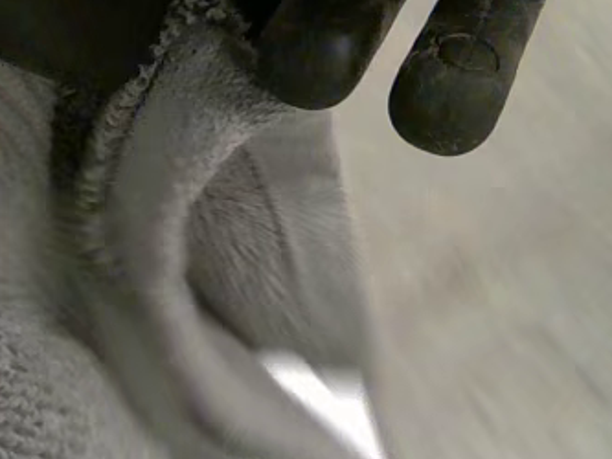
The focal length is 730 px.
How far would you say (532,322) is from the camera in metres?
0.59

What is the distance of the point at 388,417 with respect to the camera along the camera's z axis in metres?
0.63

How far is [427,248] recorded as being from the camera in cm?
63.4

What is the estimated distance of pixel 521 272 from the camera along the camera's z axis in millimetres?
603

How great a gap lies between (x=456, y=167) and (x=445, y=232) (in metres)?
0.06

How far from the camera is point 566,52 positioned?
0.61 meters

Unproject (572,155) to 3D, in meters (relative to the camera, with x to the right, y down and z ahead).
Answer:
(0.209, -0.060, 0.599)

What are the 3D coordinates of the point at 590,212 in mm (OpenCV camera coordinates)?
(217, -15, 589)

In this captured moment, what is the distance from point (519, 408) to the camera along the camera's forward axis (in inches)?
23.22

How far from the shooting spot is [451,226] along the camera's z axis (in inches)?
24.75

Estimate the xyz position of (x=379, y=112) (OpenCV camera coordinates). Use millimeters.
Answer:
(66, -107, 668)

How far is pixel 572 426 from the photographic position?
0.57 m

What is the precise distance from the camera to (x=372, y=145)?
2.185 ft

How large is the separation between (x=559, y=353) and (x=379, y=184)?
7.73 inches
